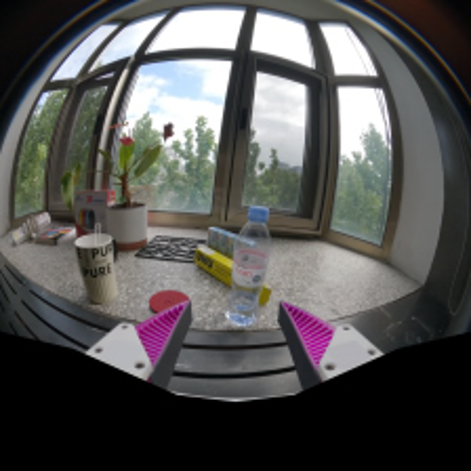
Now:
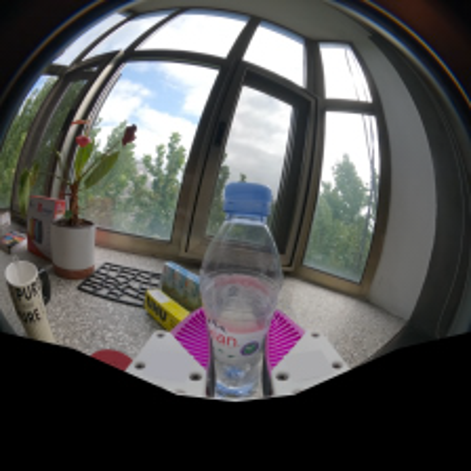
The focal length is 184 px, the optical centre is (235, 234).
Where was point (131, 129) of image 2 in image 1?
[168, 126]
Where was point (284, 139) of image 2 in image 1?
[303, 115]
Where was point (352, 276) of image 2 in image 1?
[374, 239]
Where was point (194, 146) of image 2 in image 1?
[222, 131]
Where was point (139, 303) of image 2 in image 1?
[190, 260]
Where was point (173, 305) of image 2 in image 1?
[218, 256]
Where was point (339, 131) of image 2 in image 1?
[352, 105]
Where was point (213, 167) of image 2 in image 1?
[242, 148]
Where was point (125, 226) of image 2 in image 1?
[169, 205]
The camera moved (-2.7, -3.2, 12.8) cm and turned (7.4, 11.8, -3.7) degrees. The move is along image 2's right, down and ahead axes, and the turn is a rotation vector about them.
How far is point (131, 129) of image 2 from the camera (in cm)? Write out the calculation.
Match in image 1: (168, 126)
Lens distortion: too large to triangulate
Estimated depth ≈ 39.3 cm
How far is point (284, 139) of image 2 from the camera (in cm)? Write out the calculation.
Match in image 1: (303, 115)
Lens distortion: too large to triangulate
Estimated depth ≈ 89.8 cm
